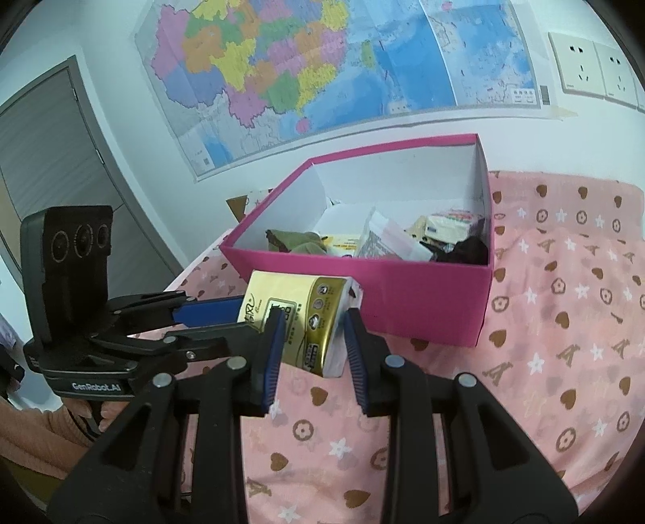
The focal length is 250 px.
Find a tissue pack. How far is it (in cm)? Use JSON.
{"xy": [298, 298], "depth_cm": 13.0}
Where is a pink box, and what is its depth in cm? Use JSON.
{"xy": [403, 298], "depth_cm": 16.3}
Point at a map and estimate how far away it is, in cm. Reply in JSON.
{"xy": [323, 61], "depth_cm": 29.0}
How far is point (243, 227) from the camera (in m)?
0.30
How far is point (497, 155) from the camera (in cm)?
23.5
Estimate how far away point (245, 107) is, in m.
0.42
